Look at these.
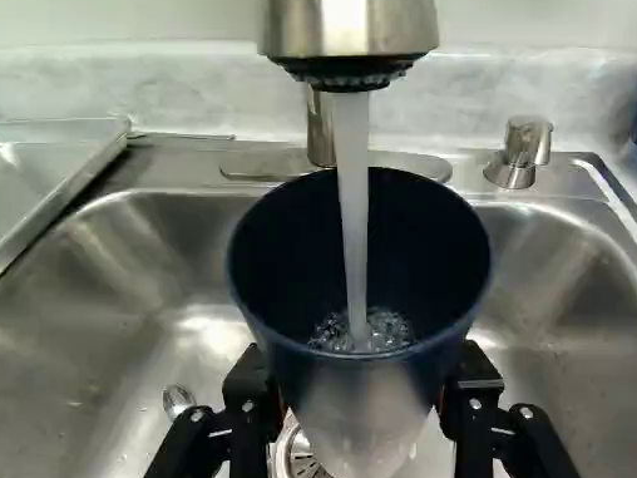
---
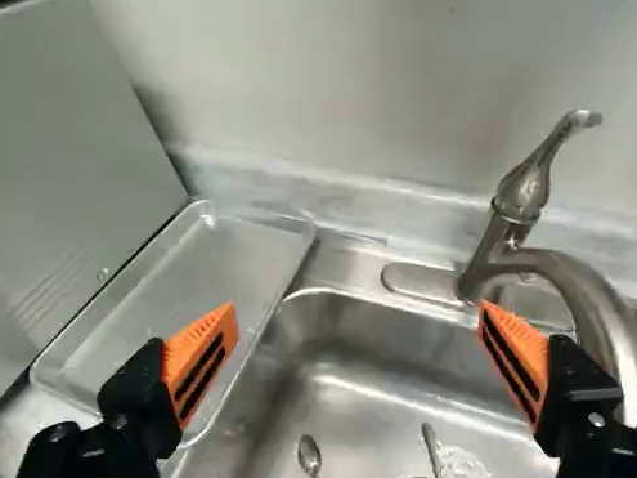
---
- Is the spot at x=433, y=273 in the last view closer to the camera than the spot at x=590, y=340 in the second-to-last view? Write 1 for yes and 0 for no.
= 0
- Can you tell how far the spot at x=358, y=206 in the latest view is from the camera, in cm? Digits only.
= 46.4
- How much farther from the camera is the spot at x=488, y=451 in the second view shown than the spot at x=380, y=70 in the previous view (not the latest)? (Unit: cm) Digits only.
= 34.6
